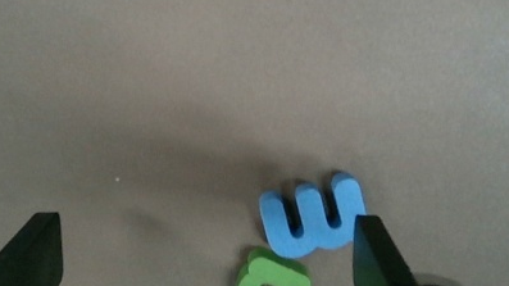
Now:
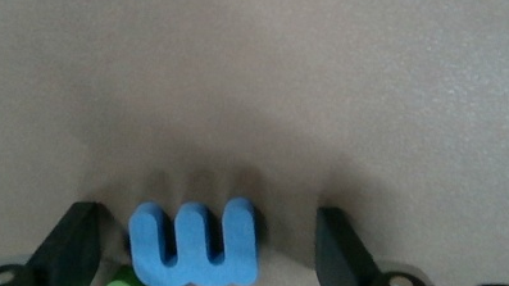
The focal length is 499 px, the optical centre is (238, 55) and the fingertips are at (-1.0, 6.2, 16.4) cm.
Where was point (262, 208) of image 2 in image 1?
[362, 177]
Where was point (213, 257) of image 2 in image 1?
[332, 223]
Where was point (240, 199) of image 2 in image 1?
[343, 173]
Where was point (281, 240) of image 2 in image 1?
[382, 200]
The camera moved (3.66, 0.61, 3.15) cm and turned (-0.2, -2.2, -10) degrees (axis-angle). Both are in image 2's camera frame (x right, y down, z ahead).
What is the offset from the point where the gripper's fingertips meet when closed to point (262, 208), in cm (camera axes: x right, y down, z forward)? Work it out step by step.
Same point in image 1: (362, 177)
Lens distortion: small
With the camera's turn undone = (362, 177) rotated by (0.2, 2.2, 10) degrees = (359, 198)
Disparity in x = 359 - 262 = 97 px
Pixels from centre = 359 - 238 = 121 px
Depth = (focal length · move right - pixels from centre · move ahead) / disparity = (499 · 3.66 - 121 · 3.15) / 97 = (1826.34 - 381.15) / 97 = 1445.19 / 97 = 14.9 cm
Right of the camera = (x - centre x) · depth / focal length = (262 - 238) · 14.9 / 499 = 0.7 cm
Down from the camera = (y - centre y) · depth / focal length = (208 - 55) · 14.9 / 499 = 4.6 cm
From the fingertips = (right, down, depth) - fingertips = (0.7, 4.6, 14.9) - (-1.0, 6.2, 16.4) = (1.7, -1.6, -1.5) cm
Between the fingers? maybe
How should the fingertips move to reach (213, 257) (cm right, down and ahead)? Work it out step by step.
Same point in image 1: (332, 223)
Lens distortion: small
With the camera's turn undone = (332, 223) rotated by (0.2, 2.2, 10) degrees = (321, 238)
Disparity in x = 321 - 213 = 108 px
Pixels from centre = 321 - 238 = 83 px
Depth = (focal length · move right - pixels from centre · move ahead) / disparity = (499 · 3.66 - 83 · 3.15) / 108 = (1826.34 - 261.45) / 108 = 1564.89 / 108 = 14.5 cm
Right of the camera = (x - centre x) · depth / focal length = (213 - 238) · 14.5 / 499 = -0.7 cm
Down from the camera = (y - centre y) · depth / focal length = (257 - 55) · 14.5 / 499 = 5.9 cm
From the fingertips = (right, down, depth) - fingertips = (-0.7, 5.9, 14.5) - (-1.0, 6.2, 16.4) = (0.3, -0.3, -1.9) cm
Between the fingers? yes
